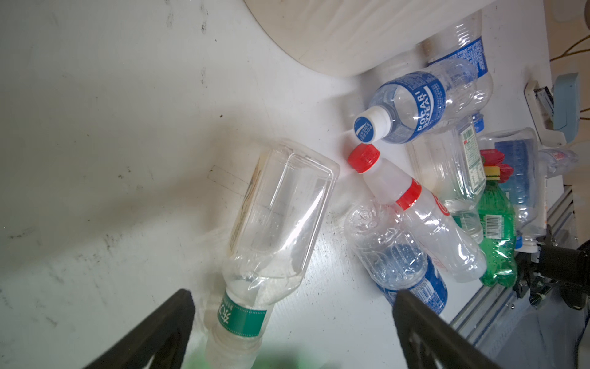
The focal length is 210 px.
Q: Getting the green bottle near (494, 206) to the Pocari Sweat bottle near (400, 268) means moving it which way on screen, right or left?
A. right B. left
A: B. left
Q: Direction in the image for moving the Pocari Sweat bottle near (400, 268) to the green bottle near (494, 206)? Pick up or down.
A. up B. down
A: A. up
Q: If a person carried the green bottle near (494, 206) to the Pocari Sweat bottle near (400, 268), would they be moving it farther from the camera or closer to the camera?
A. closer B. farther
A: A. closer
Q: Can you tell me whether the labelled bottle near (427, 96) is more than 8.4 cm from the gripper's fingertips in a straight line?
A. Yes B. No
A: A. Yes
